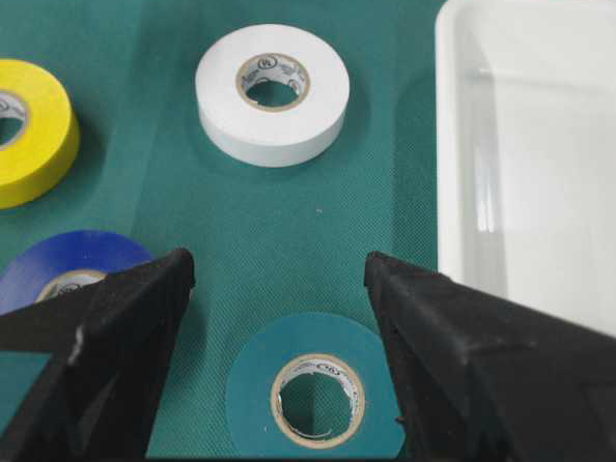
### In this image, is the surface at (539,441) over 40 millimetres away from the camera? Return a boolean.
true

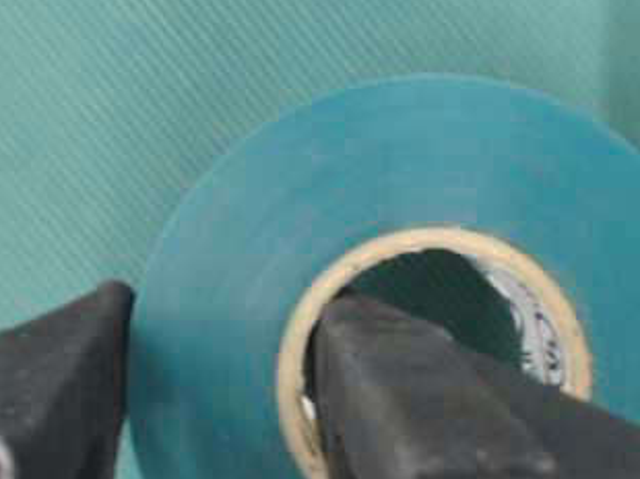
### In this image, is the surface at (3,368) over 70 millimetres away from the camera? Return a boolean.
true

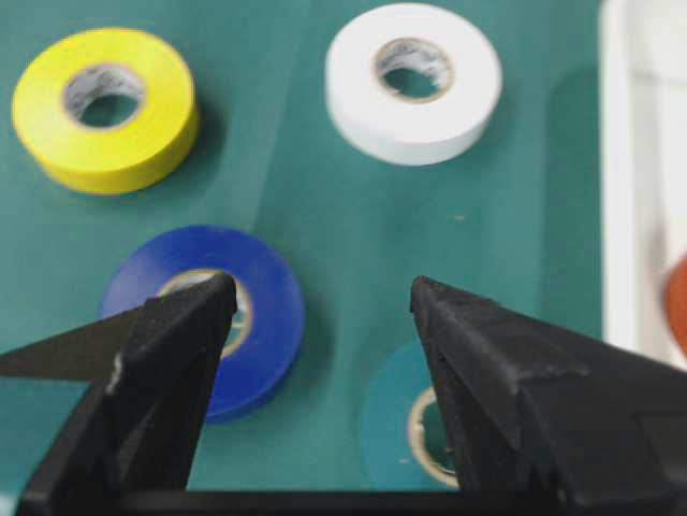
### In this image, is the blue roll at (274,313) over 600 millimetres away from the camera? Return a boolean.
false

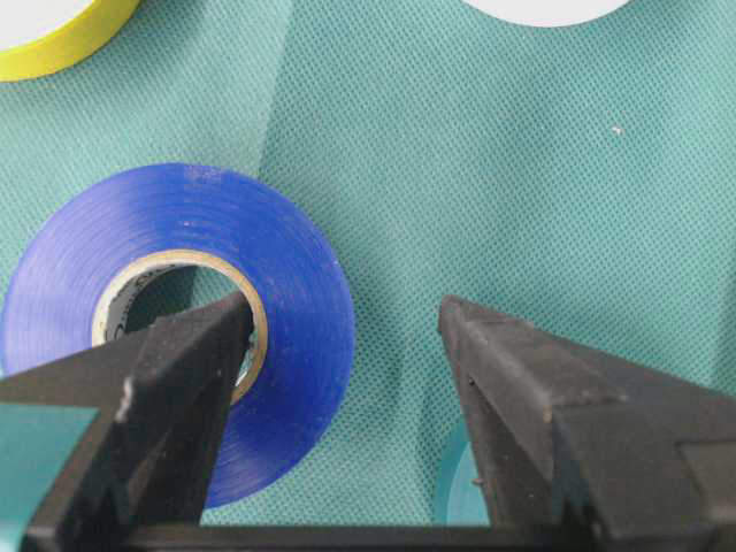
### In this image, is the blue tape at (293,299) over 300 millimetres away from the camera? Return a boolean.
false

